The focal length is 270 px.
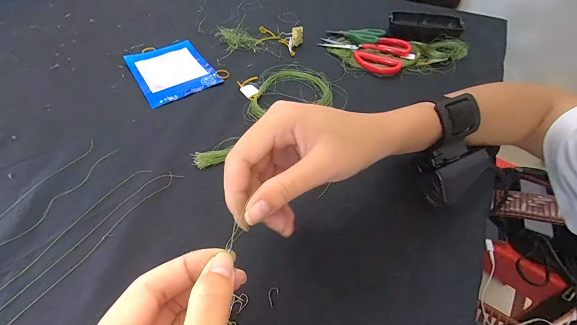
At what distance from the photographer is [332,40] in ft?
1.462

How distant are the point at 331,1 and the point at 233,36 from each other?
0.692 feet

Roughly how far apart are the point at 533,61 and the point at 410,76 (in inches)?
38.26

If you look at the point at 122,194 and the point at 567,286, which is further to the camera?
the point at 567,286

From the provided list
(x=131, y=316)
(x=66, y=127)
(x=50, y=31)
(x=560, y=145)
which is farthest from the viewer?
(x=50, y=31)

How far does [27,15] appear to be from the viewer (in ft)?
1.666

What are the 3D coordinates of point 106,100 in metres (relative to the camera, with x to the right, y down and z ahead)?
(-0.230, -0.079, 0.347)

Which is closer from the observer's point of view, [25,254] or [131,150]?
[25,254]

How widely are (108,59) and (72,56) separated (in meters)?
0.061

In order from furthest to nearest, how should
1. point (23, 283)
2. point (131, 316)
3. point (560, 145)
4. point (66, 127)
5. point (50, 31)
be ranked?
point (50, 31) → point (66, 127) → point (560, 145) → point (23, 283) → point (131, 316)

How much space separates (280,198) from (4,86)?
445 mm

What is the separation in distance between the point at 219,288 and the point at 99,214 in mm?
192

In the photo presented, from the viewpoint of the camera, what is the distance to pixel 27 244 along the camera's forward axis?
0.741 feet

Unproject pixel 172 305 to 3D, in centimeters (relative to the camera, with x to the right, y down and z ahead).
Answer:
(-5.7, 6.9, 13.3)

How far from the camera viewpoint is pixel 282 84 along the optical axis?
37.6 centimetres

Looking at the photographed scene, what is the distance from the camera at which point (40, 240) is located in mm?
229

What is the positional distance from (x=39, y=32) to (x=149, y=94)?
0.992 ft

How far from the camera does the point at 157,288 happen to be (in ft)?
0.398

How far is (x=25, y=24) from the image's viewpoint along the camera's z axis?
48.9 centimetres

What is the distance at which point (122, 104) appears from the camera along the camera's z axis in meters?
0.343

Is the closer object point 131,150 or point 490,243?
point 131,150

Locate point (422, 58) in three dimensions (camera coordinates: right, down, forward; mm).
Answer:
(196, -152, 402)

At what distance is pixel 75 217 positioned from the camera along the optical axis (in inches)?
9.59
